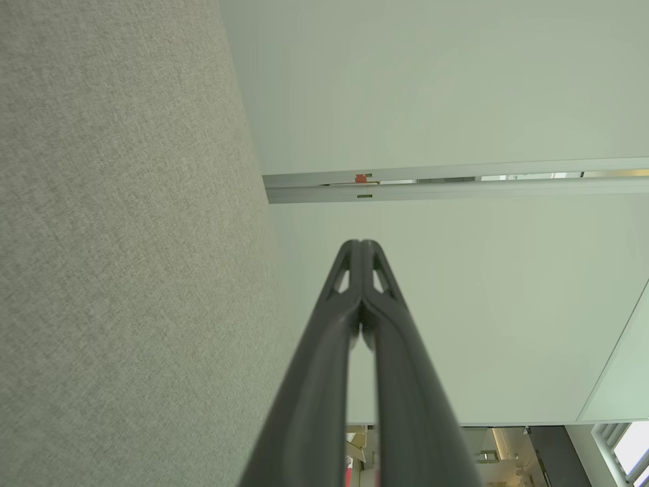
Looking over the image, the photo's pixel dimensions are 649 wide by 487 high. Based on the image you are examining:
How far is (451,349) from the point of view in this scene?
1010 mm

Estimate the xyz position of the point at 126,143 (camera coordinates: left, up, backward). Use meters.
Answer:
(0.115, 0.059, -0.198)

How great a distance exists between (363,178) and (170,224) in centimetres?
55.9

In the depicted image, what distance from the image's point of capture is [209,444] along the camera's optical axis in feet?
0.910

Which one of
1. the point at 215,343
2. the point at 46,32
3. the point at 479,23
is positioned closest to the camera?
the point at 46,32

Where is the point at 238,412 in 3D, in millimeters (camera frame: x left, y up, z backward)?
(81, -163, -328)

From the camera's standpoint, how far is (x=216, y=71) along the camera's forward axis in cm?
31.1

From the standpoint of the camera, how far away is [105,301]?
0.184m

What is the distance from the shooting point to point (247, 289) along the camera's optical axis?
0.357 m

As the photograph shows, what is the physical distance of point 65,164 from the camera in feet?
0.532

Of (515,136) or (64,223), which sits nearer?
(64,223)

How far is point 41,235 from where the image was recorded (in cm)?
15.2

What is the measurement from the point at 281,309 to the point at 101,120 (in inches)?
13.23

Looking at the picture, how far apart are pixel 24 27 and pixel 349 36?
0.559 metres

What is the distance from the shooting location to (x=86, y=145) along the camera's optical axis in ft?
0.565

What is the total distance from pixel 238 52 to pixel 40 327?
2.053 ft

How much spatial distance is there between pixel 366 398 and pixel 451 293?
504 millimetres

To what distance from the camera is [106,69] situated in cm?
18.4

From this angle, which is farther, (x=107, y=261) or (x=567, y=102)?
(x=567, y=102)

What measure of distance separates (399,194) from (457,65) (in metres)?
0.284

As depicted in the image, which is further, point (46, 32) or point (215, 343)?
point (215, 343)

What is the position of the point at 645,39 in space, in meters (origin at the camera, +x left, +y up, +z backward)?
(-0.580, 0.369, -0.509)

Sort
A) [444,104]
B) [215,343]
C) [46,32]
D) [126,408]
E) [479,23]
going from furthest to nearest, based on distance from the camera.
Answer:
[444,104]
[479,23]
[215,343]
[126,408]
[46,32]
